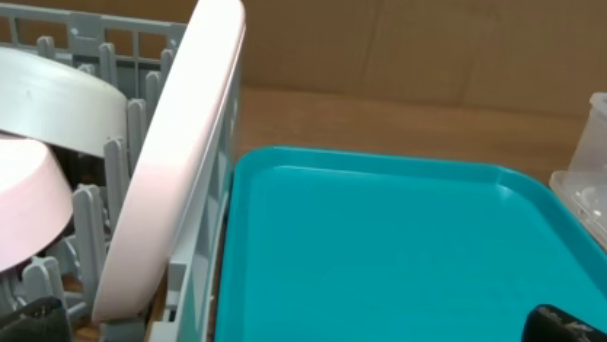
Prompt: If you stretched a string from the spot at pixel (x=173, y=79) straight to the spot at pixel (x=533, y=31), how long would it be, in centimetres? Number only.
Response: 56.5

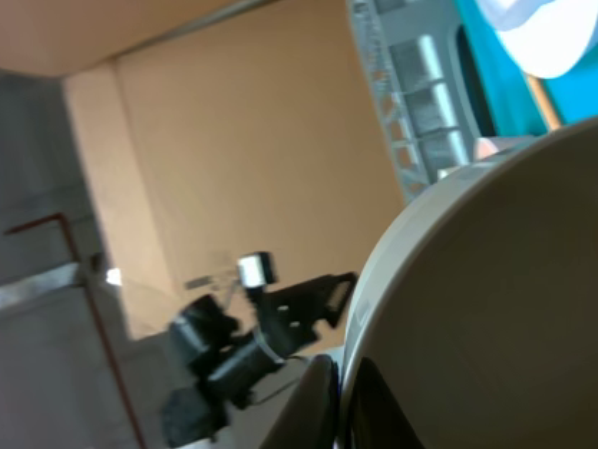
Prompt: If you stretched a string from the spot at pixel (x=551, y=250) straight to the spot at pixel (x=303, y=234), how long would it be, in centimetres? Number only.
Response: 99.3

